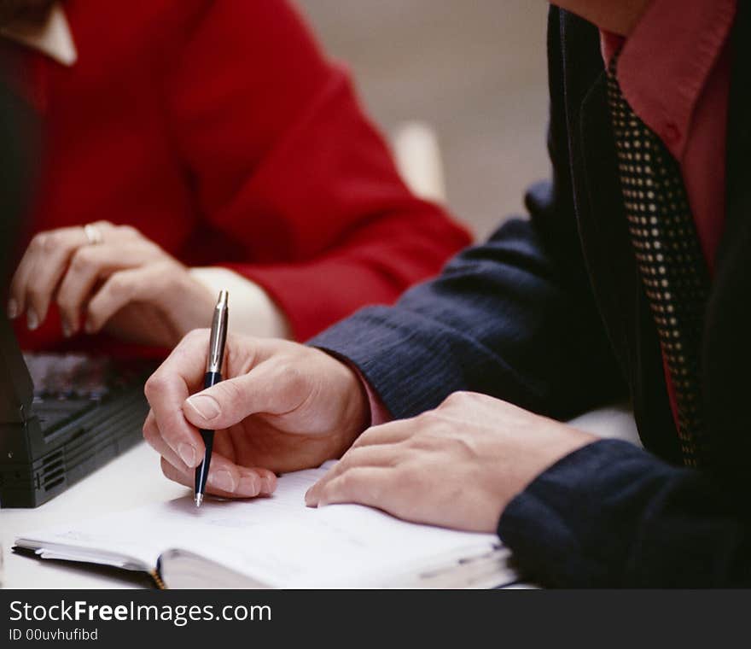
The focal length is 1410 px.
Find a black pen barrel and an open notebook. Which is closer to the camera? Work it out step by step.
Black pen barrel: pixel (206, 440), depth ≈ 93.2 cm
Open notebook: pixel (279, 546), depth ≈ 81.4 cm
Comparison: 81.4 < 93.2
Answer: open notebook
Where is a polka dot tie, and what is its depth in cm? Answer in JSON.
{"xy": [666, 259], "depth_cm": 88.1}
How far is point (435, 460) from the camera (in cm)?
86.4
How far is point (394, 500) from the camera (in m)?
0.854
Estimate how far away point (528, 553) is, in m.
0.801
